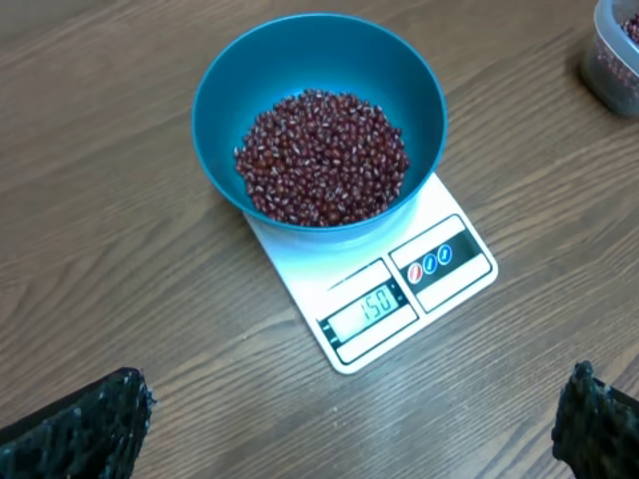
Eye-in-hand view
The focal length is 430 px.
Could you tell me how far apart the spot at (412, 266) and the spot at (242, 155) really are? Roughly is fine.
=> 6 in.
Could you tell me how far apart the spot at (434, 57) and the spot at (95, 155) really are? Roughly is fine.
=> 13 in.
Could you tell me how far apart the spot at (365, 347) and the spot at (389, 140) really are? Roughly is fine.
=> 6 in.
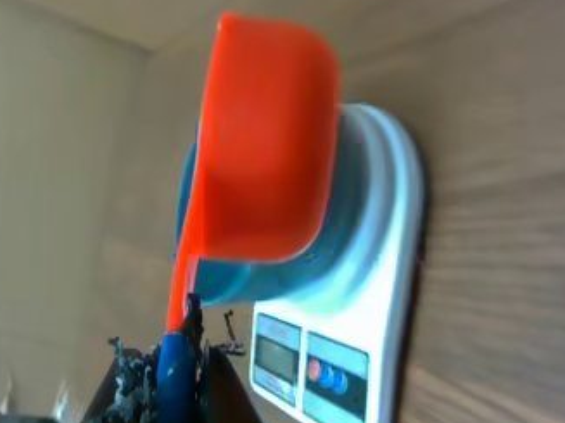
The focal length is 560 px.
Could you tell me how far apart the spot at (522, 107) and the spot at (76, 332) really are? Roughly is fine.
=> 38 in.
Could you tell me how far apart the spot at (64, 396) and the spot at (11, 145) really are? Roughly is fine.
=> 19 in.
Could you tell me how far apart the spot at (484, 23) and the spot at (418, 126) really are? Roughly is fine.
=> 3 in.
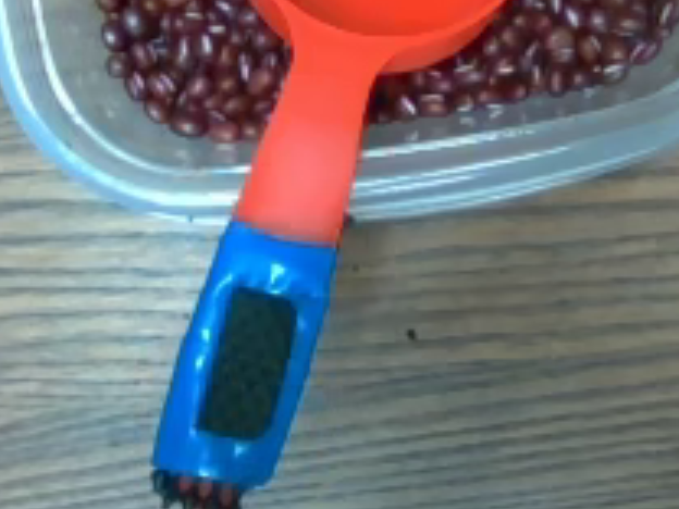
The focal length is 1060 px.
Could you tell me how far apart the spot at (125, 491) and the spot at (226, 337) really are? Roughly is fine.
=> 5 in.
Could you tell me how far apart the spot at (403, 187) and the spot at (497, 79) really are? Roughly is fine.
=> 2 in.
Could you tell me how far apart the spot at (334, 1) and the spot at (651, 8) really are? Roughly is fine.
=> 3 in.
